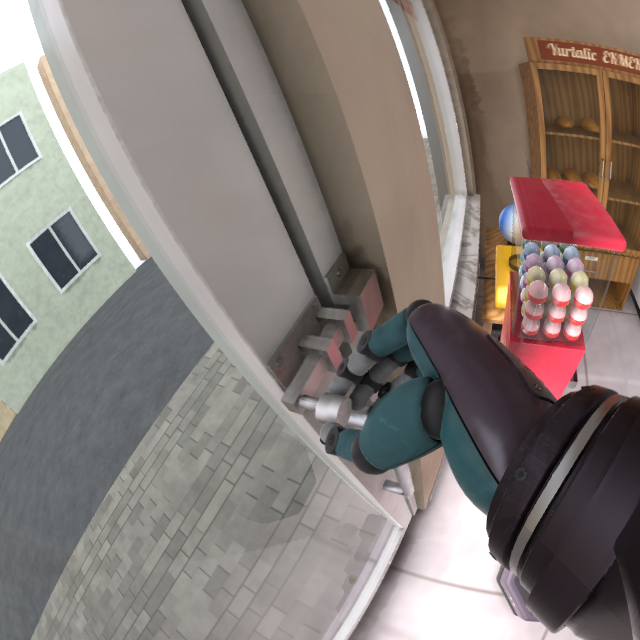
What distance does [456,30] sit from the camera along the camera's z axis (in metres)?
0.994

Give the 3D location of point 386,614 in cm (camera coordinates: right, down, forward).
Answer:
(29.9, 132.4, 78.9)

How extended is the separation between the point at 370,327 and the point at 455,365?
16.8 cm

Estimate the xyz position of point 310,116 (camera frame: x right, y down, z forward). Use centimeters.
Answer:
(-0.7, -14.6, 17.2)

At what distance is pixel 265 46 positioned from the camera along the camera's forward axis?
136 millimetres

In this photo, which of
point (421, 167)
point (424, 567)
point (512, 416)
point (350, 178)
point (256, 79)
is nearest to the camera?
point (512, 416)

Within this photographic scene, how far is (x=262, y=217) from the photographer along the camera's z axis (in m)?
0.183

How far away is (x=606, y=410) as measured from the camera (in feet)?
0.132

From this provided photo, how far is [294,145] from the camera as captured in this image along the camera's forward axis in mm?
184

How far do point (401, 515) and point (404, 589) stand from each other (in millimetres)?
534

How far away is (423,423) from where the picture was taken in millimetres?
90

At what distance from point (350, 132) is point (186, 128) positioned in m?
0.109

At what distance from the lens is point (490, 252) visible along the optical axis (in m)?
1.207

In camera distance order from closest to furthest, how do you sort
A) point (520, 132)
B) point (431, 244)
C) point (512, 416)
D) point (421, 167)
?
point (512, 416)
point (421, 167)
point (431, 244)
point (520, 132)

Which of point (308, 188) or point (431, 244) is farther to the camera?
point (431, 244)

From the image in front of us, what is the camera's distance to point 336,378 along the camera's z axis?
0.624 feet

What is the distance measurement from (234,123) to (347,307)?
188mm

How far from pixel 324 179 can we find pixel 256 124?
73 millimetres

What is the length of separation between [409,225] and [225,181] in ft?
0.696

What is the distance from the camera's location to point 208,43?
0.370 feet

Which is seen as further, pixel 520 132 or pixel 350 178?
pixel 520 132

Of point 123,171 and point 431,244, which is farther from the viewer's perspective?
point 431,244

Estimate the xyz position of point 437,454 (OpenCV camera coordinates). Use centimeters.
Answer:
(44.0, 50.3, 94.0)
